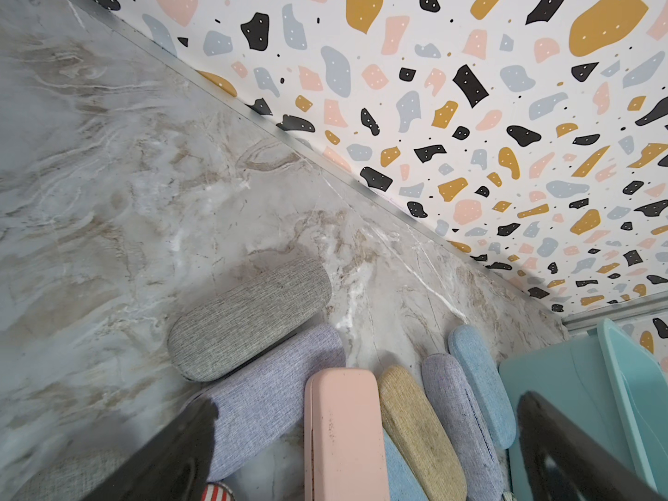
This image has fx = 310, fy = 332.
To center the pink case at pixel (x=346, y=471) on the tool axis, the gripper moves 1.4 centimeters left and 17.9 centimeters down.
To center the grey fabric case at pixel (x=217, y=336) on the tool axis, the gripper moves 11.8 centimeters left and 9.3 centimeters down.
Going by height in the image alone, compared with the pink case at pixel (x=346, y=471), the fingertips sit higher.
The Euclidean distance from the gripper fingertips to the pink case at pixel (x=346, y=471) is 19.6 centimeters.
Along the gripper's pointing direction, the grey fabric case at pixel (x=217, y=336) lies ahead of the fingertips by 12.7 centimeters.
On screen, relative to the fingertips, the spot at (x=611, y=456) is lower.
